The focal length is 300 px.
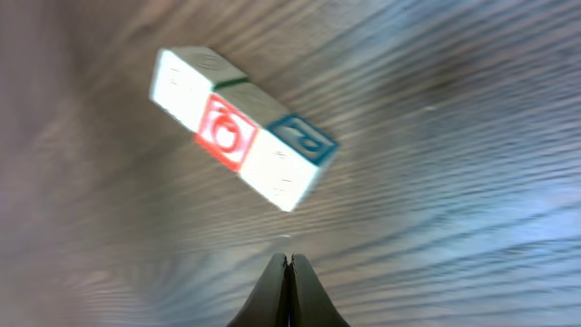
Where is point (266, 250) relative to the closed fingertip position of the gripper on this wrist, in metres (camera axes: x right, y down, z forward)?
(-0.014, 0.024, 0.102)

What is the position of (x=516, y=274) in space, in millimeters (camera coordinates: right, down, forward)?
(100, 49, 128)

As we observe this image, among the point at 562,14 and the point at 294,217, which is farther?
the point at 294,217

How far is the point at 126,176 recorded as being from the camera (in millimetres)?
243

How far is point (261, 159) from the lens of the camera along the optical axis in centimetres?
13.2

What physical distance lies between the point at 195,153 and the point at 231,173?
0.030 metres

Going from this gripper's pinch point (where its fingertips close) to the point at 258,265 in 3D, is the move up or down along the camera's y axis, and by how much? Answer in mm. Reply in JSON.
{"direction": "down", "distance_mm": 38}

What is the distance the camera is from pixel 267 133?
0.412ft

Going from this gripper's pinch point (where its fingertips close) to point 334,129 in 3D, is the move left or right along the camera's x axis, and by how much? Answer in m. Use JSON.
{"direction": "right", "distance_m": 0.023}

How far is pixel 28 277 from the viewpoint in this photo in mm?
505

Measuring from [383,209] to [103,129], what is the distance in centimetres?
21.8

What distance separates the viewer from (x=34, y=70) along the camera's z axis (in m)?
0.249

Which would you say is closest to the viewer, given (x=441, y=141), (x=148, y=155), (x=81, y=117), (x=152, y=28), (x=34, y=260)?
(x=441, y=141)

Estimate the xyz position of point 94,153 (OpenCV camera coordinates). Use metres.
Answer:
(-0.167, -0.008, 0.253)

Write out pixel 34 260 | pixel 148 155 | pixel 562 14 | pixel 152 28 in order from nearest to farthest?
pixel 562 14
pixel 152 28
pixel 148 155
pixel 34 260

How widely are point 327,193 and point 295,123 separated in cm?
4.3

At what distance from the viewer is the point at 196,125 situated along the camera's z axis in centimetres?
14.3

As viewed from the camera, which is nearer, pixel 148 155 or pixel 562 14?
pixel 562 14

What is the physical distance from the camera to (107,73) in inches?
8.10

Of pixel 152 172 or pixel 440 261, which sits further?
pixel 152 172

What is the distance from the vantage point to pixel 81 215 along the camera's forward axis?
31.3 centimetres

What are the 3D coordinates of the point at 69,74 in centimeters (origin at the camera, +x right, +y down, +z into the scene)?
(-17.1, -6.8, 22.8)

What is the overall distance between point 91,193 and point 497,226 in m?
0.322

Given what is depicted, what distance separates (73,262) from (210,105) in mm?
377

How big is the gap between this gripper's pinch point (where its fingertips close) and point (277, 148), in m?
0.051

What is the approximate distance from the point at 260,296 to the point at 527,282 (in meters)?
0.128

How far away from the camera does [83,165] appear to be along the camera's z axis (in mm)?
270
